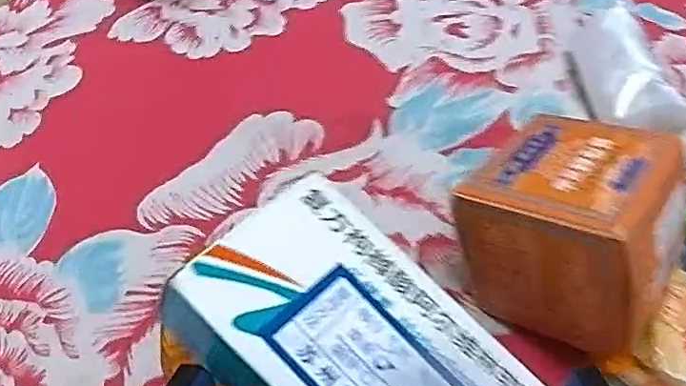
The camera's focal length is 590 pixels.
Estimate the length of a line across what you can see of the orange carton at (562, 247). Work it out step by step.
Physical size ≈ 6.0 cm
Edges: (547, 335), (586, 121)
Size in the image = √((586 − 547)² + (335 − 121)²) = 218 px
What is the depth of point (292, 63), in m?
0.230
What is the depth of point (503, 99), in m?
0.231
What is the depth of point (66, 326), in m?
0.150
